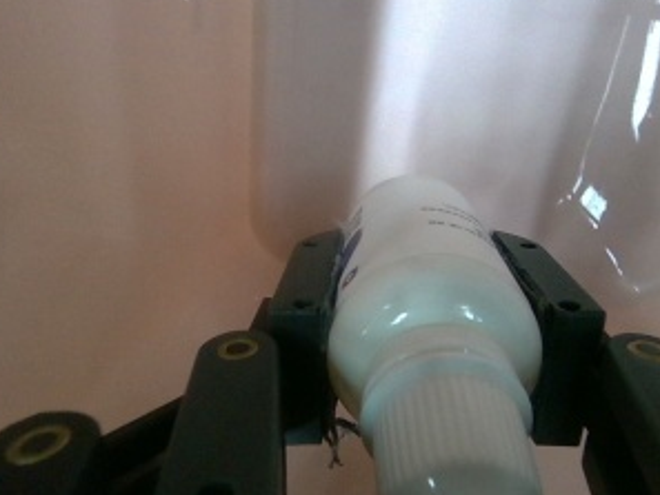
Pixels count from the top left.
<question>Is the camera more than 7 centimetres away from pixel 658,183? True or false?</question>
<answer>True.</answer>
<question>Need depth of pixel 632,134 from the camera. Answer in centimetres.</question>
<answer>About 13.4 centimetres.</answer>
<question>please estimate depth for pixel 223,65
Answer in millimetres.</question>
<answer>About 142 millimetres.</answer>
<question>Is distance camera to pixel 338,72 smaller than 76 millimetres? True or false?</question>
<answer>False.</answer>
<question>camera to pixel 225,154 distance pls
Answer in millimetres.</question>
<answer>About 154 millimetres.</answer>
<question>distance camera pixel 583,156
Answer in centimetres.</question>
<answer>About 13.9 centimetres.</answer>
